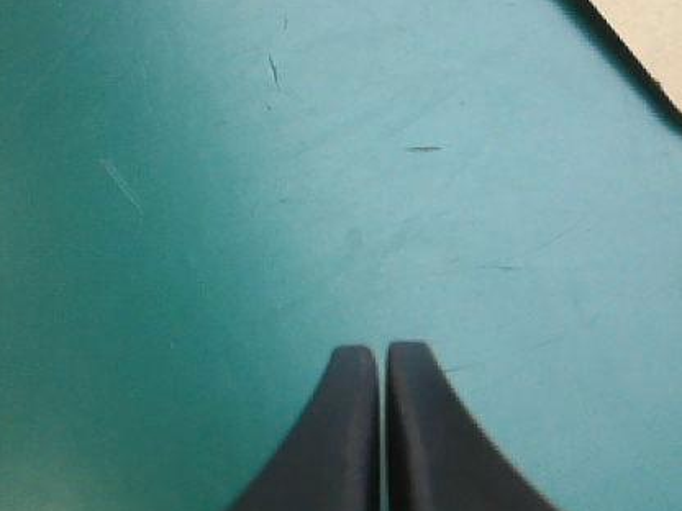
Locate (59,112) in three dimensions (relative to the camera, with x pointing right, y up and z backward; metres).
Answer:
(-0.083, 0.043, -0.241)

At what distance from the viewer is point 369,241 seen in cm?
22.7

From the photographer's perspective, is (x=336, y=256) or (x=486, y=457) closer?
(x=486, y=457)

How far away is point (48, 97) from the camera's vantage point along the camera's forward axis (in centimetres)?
24.2

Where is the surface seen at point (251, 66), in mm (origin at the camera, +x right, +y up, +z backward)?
(-27, 57, -242)

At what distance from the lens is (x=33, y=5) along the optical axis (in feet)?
0.821

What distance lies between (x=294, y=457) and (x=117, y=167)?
0.548ft

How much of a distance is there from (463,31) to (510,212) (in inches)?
2.31

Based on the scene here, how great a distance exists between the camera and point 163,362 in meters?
0.222

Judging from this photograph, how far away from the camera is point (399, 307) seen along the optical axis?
222mm

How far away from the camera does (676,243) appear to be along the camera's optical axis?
22.3 cm

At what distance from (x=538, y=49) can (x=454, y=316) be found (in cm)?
8.6

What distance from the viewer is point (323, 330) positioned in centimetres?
22.2

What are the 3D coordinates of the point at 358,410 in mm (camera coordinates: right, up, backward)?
(2, -18, -96)

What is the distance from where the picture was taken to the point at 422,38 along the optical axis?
0.792ft

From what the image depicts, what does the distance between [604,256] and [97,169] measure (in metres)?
0.146

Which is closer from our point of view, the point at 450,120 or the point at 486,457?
the point at 486,457

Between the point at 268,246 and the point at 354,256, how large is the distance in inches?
0.97

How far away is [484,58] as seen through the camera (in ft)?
0.783

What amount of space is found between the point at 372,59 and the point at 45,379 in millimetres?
128

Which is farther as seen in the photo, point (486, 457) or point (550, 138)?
point (550, 138)
